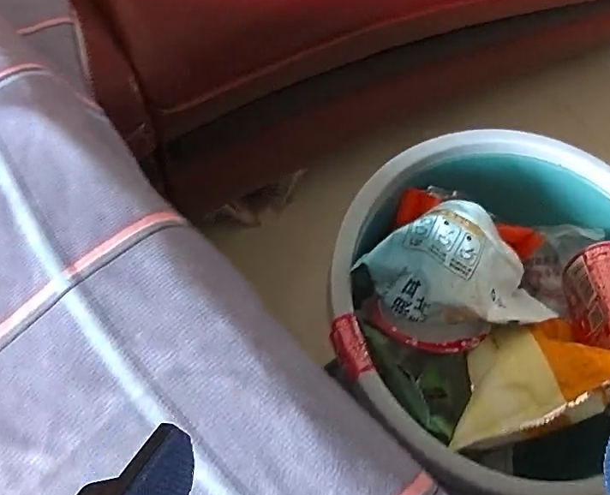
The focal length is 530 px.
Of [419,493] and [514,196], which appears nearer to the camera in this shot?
[419,493]

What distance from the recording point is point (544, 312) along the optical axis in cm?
28.1

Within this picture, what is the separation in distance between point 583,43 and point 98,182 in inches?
36.15

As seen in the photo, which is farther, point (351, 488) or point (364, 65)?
point (364, 65)

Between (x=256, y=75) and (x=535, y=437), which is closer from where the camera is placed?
(x=535, y=437)

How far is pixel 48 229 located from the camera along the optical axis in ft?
0.695

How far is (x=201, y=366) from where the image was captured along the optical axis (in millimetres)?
180

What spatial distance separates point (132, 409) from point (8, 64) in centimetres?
23.7

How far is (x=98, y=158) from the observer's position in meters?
0.235

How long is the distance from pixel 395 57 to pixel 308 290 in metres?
0.340

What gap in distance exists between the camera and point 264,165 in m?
0.654

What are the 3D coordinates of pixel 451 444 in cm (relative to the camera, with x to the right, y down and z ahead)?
(7.1, 9.8, 24.1)

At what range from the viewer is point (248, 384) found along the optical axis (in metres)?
0.177

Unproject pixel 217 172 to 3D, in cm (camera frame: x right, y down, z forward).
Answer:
(-10.5, -8.9, 61.5)

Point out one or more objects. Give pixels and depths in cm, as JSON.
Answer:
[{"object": "white-and-blue wrapper", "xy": [454, 267], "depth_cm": 26.6}, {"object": "yellow-orange snack bag", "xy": [547, 388], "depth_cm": 23.8}]

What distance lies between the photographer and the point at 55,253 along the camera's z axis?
0.672 feet

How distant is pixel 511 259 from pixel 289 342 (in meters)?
0.155

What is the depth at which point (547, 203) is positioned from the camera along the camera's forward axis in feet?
1.127
